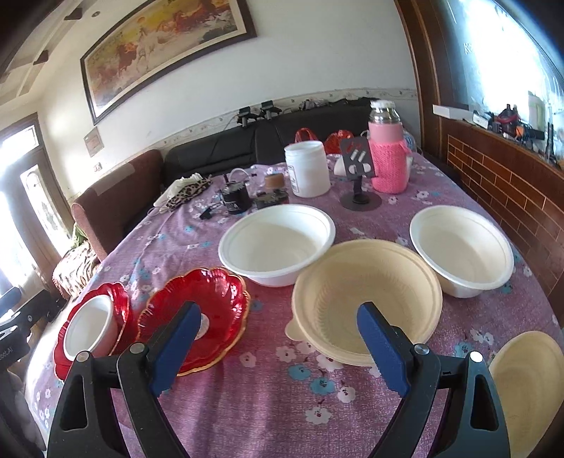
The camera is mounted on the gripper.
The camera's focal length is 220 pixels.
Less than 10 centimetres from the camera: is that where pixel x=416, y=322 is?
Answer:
No
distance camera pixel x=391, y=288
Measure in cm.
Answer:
22.0 centimetres
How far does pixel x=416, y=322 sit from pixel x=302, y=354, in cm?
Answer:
11.7 centimetres
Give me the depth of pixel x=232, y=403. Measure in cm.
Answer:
16.4 centimetres
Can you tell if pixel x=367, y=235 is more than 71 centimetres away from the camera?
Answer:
No
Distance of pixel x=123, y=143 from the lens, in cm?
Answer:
165.0 centimetres
